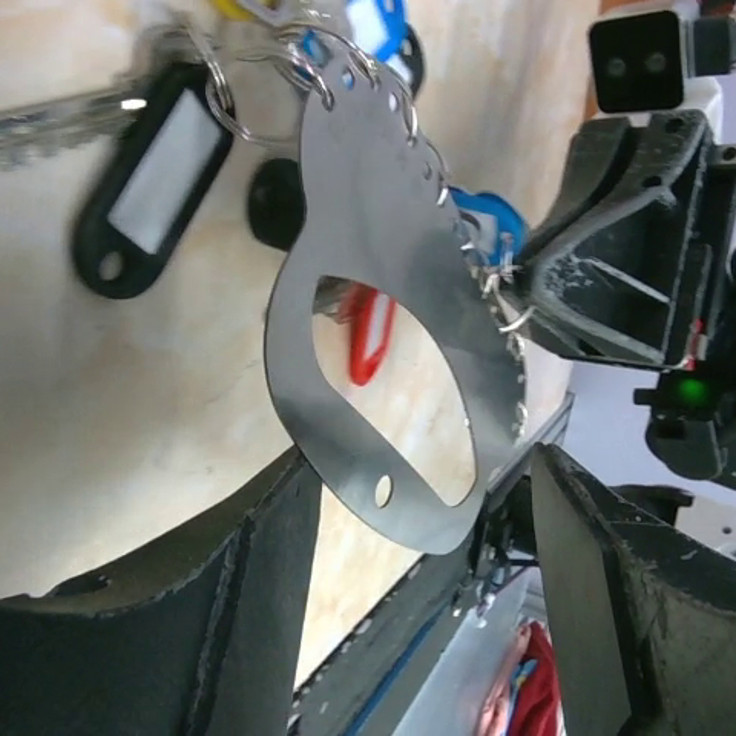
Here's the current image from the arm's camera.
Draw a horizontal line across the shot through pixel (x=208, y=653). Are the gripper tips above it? Yes.
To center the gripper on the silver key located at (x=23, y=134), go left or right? Left, I think.
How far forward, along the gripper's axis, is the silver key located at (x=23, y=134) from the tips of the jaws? The silver key located at (x=23, y=134) is 0.011 meters ahead.
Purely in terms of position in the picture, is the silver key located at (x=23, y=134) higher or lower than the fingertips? In the picture, the silver key located at (x=23, y=134) appears higher than the fingertips.
